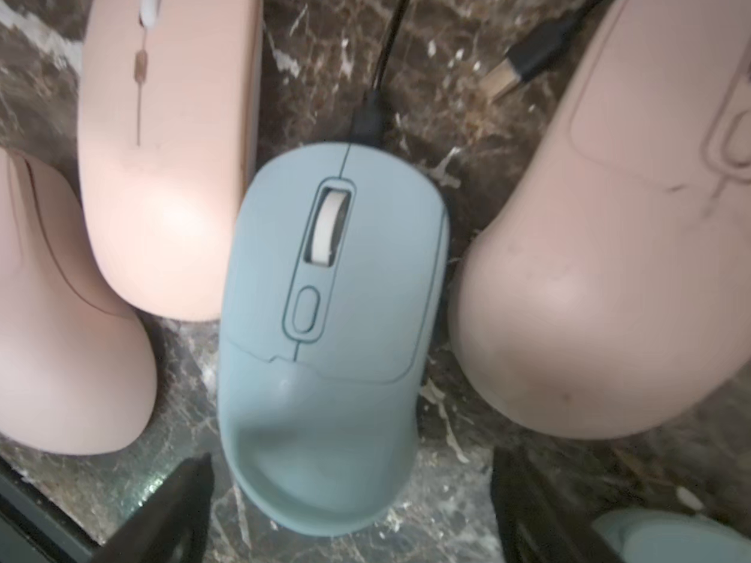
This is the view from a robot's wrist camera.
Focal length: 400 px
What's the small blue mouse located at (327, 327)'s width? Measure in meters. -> 0.053
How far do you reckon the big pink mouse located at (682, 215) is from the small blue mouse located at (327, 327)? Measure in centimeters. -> 7.2
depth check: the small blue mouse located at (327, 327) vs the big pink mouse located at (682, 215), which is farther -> small blue mouse
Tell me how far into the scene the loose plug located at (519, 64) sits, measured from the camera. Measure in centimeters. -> 10.6
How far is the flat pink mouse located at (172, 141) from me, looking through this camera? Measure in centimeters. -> 11.2
